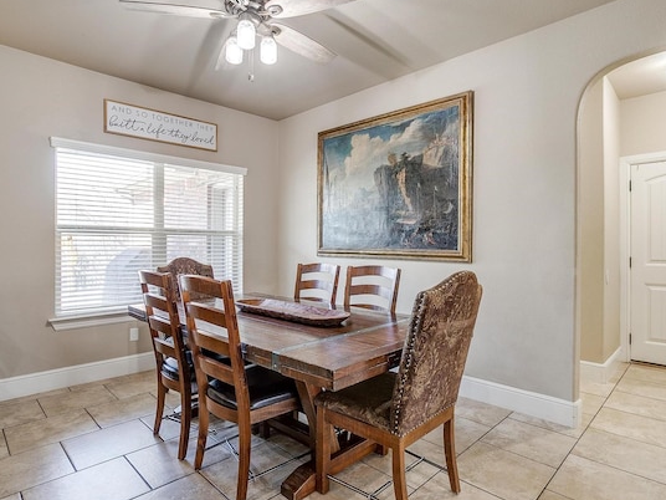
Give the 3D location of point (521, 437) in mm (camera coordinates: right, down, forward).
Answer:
(1175, 1164, 2375)

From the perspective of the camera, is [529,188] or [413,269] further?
[413,269]

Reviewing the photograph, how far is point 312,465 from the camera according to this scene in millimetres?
1936

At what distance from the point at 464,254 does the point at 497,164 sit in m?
0.71

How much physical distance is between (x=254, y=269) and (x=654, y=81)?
4.38 metres

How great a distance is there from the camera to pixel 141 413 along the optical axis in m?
2.79

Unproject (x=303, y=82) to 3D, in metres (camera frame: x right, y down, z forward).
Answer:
(-0.26, -1.54, 3.61)

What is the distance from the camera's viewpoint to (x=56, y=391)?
3225 mm

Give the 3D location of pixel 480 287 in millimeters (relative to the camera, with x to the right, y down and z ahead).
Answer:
(650, 167, 1687)

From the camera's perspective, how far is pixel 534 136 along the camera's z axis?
2.67m

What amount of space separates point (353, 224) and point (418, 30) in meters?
1.78

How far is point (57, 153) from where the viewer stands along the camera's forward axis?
329cm

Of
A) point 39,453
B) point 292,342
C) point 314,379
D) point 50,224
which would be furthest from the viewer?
point 50,224

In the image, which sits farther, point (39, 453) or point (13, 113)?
point (13, 113)

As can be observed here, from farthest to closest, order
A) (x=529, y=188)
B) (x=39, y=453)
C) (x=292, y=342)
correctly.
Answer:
(x=529, y=188), (x=39, y=453), (x=292, y=342)

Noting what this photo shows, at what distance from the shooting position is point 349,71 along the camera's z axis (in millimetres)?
3354

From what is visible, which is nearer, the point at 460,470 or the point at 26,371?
the point at 460,470

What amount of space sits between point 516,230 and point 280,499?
7.38 feet

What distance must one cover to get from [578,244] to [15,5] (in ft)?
12.8

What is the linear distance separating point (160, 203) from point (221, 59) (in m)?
1.73

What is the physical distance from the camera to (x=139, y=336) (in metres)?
3.72

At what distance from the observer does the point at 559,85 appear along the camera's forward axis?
2.55 m

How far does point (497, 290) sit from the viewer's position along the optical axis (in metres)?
2.88
